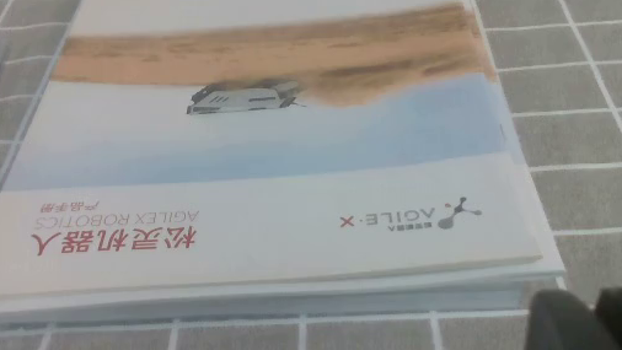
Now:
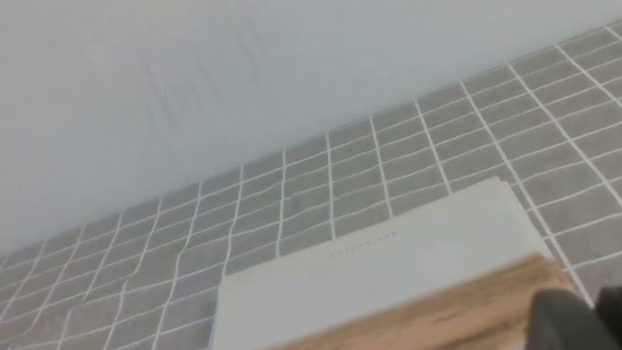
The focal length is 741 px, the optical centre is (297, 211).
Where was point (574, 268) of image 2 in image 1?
[486, 31]
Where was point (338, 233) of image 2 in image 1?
out of view
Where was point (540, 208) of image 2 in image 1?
out of view
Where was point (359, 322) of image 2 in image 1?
[251, 30]
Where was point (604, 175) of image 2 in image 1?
out of view
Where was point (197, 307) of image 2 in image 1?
out of view
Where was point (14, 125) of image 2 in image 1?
out of view
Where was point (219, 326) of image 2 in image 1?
out of view
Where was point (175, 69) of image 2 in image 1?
out of view
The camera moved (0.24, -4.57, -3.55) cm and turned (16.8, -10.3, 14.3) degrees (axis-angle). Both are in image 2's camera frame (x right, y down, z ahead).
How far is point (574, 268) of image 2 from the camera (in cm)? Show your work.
In image 1: (486, 31)
Lens distortion: small
Corrected for the turn = (486, 31) rotated by (-16.8, 10.3, -14.3) degrees = (600, 187)
Parallax in y = 187 - 268 = -81 px
Pixels from centre = 187 - 211 = -24 px
Depth = (focal length * move down - pixels from centre * move ahead) / parallax = (741 * (-4.57) - (-24) * (-3.55)) / (-81) = (-3386.37 - 85.2) / (-81) = -3471.57 / (-81) = 42.9 cm
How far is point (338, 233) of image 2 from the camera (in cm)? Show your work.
In image 1: out of view, so can't triangulate
Estimated depth ≈ 58.6 cm
